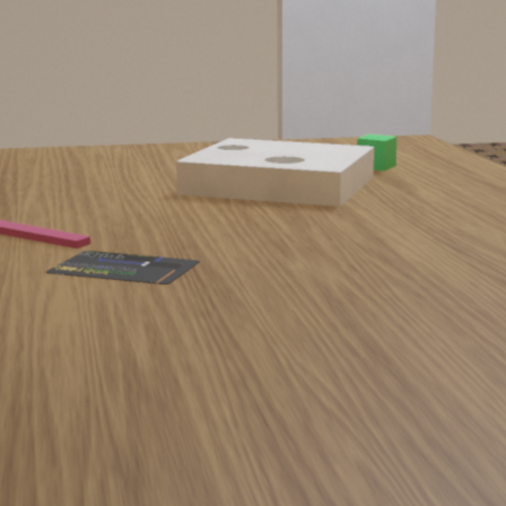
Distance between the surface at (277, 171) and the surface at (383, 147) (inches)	7 inches
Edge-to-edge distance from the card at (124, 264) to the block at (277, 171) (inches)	7 inches
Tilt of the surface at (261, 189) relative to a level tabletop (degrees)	90 degrees
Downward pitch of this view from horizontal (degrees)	16 degrees
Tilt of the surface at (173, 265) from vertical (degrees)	90 degrees
